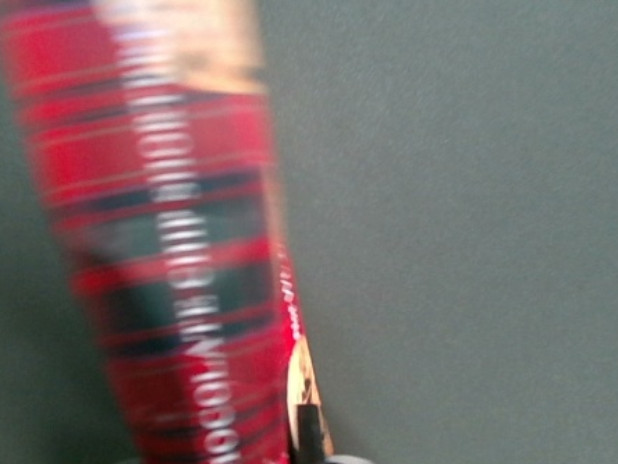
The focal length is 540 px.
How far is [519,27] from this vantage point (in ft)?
0.592

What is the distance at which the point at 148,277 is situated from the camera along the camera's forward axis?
0.291 ft

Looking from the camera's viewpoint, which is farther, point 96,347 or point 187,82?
point 96,347

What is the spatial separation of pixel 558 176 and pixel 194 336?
144 millimetres

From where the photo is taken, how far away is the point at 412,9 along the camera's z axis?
177 mm

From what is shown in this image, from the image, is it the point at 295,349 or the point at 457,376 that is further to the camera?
the point at 457,376

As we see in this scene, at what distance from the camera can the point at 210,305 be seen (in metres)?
0.093

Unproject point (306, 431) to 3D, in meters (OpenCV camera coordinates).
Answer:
(-0.001, 0.050, 0.134)

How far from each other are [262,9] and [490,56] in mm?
75

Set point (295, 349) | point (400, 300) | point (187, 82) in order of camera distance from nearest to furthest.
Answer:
point (187, 82)
point (295, 349)
point (400, 300)

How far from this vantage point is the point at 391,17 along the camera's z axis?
0.578 feet

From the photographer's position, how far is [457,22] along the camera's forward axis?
7.02 inches

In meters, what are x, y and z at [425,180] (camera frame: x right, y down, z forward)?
(0.038, -0.017, 0.181)

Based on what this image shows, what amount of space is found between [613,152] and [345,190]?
9.2 centimetres

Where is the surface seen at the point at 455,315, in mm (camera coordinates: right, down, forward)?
(50, 29, 185)

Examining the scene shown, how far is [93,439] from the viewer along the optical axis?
0.610 ft

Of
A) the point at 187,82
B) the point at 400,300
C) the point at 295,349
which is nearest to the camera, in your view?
the point at 187,82

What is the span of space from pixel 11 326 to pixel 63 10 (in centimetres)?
13.6

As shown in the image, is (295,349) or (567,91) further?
(567,91)

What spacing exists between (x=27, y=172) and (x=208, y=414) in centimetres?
12.5

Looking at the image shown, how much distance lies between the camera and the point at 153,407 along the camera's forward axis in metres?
0.094

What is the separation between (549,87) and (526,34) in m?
0.019

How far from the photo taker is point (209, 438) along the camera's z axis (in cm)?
9.5
